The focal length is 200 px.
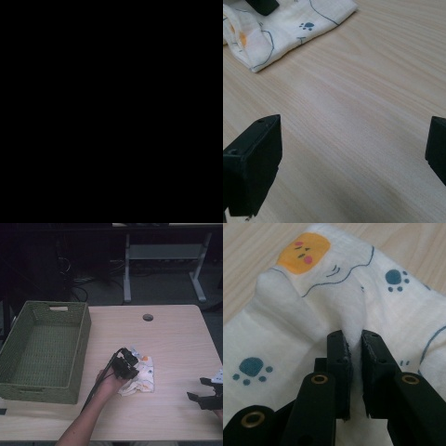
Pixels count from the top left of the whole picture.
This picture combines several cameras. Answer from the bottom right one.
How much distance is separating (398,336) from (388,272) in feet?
0.128

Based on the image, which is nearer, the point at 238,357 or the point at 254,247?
the point at 238,357

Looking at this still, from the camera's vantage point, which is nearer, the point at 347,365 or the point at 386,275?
the point at 347,365

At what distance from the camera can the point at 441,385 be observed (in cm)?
8.2

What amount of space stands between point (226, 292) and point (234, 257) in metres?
0.027

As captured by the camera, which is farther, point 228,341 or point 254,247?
point 254,247

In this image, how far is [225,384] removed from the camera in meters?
0.091

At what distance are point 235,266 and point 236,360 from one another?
78 millimetres

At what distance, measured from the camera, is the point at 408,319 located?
9.8cm

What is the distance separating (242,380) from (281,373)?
19 mm

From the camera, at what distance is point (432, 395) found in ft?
0.205

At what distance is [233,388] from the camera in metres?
0.091

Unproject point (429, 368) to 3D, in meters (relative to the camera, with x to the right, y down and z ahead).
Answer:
(0.041, 0.015, 0.087)

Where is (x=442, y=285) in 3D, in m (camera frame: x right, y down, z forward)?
(0.073, -0.033, 0.135)

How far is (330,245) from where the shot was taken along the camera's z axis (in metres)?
0.121

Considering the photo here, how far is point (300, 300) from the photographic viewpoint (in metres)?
0.103

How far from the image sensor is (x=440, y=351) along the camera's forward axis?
0.089 m
